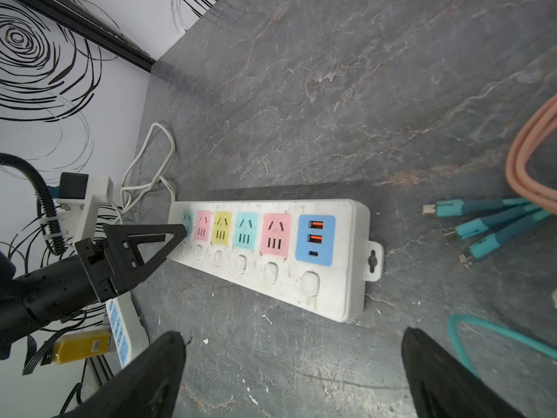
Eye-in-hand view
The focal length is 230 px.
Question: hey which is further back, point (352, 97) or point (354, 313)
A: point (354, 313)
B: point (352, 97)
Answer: B: point (352, 97)

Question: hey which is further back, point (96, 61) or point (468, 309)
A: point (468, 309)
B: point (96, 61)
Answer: B: point (96, 61)

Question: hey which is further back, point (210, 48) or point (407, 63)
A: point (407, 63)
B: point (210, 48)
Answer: B: point (210, 48)

